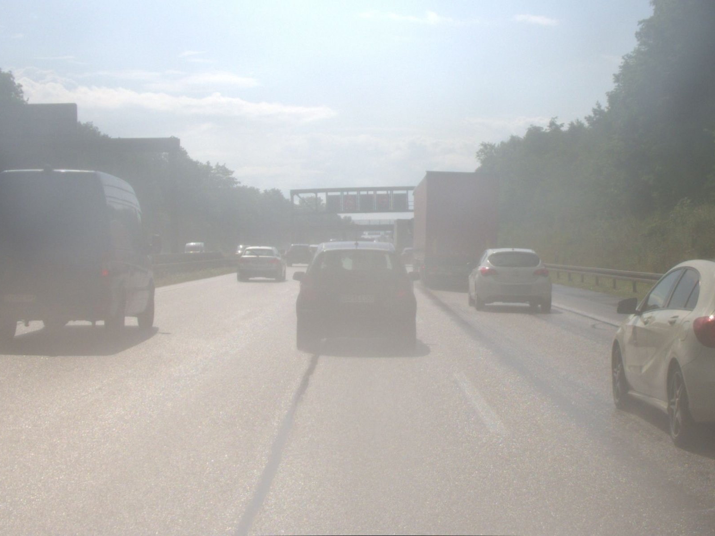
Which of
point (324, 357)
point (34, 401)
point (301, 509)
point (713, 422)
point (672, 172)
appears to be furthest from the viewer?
point (672, 172)

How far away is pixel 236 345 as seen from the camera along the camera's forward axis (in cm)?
2303

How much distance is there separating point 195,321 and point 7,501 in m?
20.7

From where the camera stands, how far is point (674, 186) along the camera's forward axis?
236 feet

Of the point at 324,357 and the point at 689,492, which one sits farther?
the point at 324,357

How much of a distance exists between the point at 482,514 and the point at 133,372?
10.1 m

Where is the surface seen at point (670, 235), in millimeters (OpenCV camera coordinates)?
(13415, -1400, 65433)

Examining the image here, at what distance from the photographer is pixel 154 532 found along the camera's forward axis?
804 cm

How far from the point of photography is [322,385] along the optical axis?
16887 millimetres

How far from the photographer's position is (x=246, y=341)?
79.4ft

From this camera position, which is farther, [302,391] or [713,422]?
[302,391]

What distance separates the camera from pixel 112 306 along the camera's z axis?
73.9 feet

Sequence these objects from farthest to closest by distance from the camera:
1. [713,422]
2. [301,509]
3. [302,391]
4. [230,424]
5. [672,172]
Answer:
1. [672,172]
2. [302,391]
3. [230,424]
4. [713,422]
5. [301,509]

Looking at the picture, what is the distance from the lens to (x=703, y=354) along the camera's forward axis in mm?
10921

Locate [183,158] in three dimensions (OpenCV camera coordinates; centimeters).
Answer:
(-852, -533, 7518)

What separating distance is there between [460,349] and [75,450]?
11633 mm

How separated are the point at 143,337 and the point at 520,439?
45.0 ft

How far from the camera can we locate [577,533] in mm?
8136

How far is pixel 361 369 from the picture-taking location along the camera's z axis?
61.7 feet

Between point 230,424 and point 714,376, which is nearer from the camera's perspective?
point 714,376

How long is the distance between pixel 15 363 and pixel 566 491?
36.8ft

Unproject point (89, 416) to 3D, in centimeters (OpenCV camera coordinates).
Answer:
(-236, 130, 1350)

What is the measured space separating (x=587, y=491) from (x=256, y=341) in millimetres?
14721
